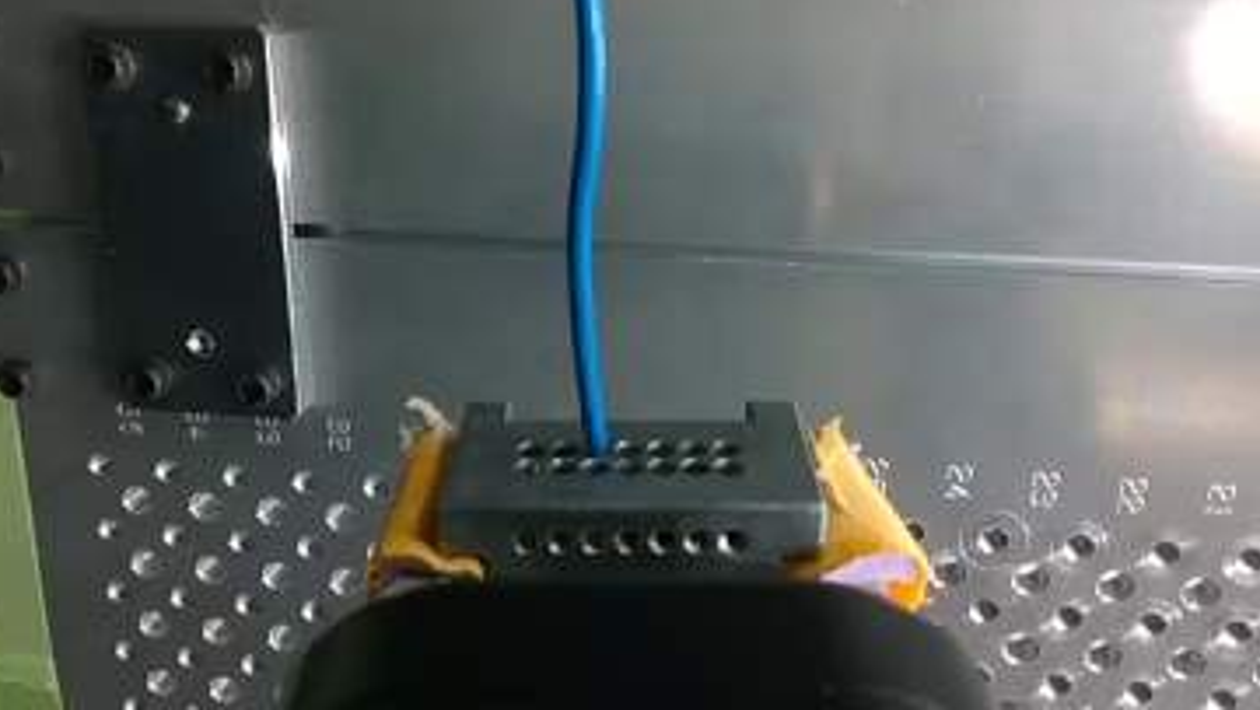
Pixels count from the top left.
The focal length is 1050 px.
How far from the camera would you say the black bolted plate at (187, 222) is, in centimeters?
The black bolted plate at (187, 222) sits 26.6 cm from the camera.

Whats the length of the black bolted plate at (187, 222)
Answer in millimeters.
End to end, the black bolted plate at (187, 222) spans about 97 mm.

